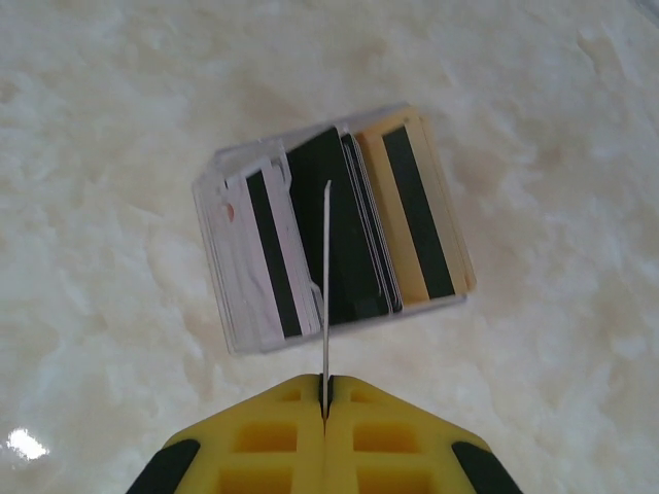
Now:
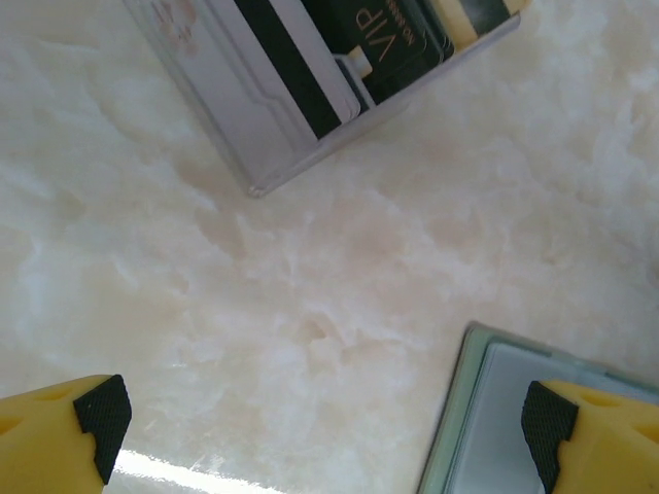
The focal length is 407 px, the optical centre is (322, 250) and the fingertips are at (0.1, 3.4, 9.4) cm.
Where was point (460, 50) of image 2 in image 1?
[410, 306]
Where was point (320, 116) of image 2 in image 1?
[289, 322]
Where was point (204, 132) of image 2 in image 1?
[214, 296]
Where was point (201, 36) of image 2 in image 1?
[233, 231]
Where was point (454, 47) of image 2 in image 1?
[402, 304]
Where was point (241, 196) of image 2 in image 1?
[224, 351]
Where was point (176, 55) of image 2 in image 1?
[214, 235]
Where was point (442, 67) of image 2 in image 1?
[390, 314]
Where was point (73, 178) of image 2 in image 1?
[108, 303]
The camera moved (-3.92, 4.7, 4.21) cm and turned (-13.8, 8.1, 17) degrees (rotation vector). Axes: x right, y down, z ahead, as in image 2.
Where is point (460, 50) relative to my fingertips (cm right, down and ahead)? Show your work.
Match in image 1: (410, 306)
Lens distortion: small
With the camera's turn undone = (410, 306) rotated by (13.8, -8.1, -17) degrees = (350, 189)
Shift in y = 189 - 50 = 139 px
Pixels from centre = 189 - 250 = -61 px
Depth = (focal length * move down - pixels from centre * move ahead) / shift = (407 * 4.7 - (-61) * 4.21) / 139 = (1912.9 - (-256.81)) / 139 = 2169.71 / 139 = 15.6 cm
Right of the camera = (x - centre x) * depth / focal length = (460 - 322) * 15.6 / 407 = 5.3 cm
Down from the camera = (y - centre y) * depth / focal length = (50 - 250) * 15.6 / 407 = -7.7 cm
From the fingertips = (right, down, depth) - fingertips = (5.3, -7.7, 15.6) - (0.1, 3.4, 9.4) = (5.2, -11.1, 6.2) cm
Is that point where the fingertips would close? no
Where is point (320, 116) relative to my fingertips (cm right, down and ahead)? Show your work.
Match in image 1: (289, 322)
Lens distortion: small
With the camera's turn undone = (289, 322) rotated by (13.8, -8.1, -17) degrees = (240, 240)
Shift in y = 240 - 116 = 124 px
Pixels from centre = 240 - 250 = -10 px
Depth = (focal length * move down - pixels from centre * move ahead) / shift = (407 * 4.7 - (-10) * 4.21) / 124 = (1912.9 - (-42.1)) / 124 = 1955 / 124 = 15.8 cm
Right of the camera = (x - centre x) * depth / focal length = (320 - 322) * 15.8 / 407 = -0.1 cm
Down from the camera = (y - centre y) * depth / focal length = (116 - 250) * 15.8 / 407 = -5.2 cm
From the fingertips = (right, down, depth) - fingertips = (-0.1, -5.2, 15.8) - (0.1, 3.4, 9.4) = (-0.2, -8.6, 6.4) cm
Is that point where the fingertips would close? no
